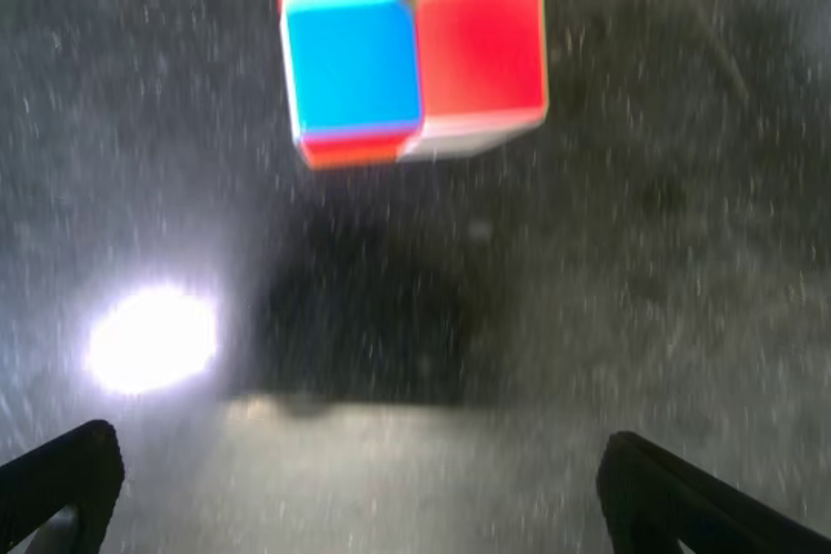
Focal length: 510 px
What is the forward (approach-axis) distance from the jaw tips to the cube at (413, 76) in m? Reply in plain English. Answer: 0.032 m.
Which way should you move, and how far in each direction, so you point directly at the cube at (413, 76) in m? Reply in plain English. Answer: 0.009 m to the right and 0.063 m up should do it.
